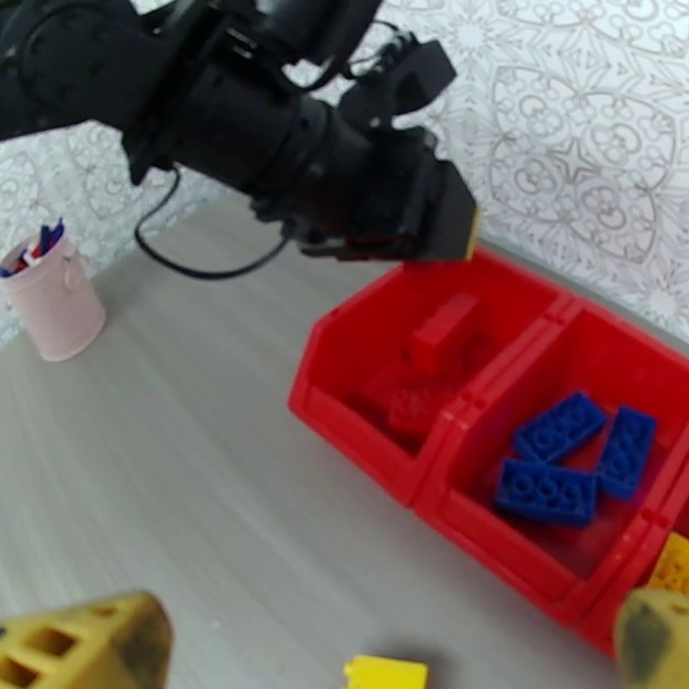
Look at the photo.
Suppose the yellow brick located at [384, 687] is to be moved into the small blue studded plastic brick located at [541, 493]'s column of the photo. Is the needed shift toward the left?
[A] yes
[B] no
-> B
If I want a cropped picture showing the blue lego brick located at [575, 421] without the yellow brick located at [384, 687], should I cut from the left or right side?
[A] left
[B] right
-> A
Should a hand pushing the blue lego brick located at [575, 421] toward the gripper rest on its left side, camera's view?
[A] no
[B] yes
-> A
